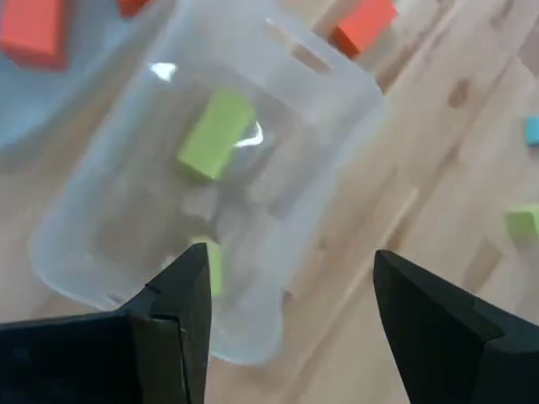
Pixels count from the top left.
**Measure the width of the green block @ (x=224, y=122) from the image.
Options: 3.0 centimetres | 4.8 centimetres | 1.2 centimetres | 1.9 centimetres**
3.0 centimetres

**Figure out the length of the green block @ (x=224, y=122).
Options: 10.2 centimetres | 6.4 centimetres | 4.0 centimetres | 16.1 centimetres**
6.4 centimetres

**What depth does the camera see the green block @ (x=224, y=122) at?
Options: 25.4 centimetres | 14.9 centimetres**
25.4 centimetres

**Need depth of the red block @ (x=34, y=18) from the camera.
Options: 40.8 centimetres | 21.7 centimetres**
21.7 centimetres

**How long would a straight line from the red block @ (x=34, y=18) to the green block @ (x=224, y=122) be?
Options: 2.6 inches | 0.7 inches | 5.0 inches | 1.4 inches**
5.0 inches

